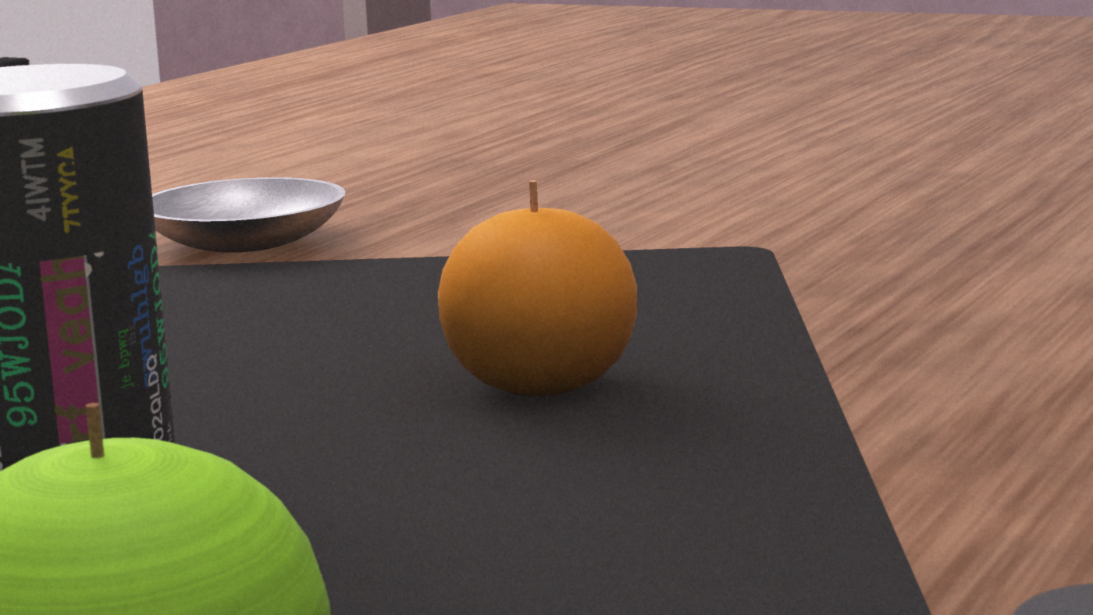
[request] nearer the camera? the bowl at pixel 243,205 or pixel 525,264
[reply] pixel 525,264
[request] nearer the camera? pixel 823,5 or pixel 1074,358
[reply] pixel 1074,358
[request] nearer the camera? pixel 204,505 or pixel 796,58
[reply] pixel 204,505
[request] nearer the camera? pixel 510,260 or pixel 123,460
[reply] pixel 123,460
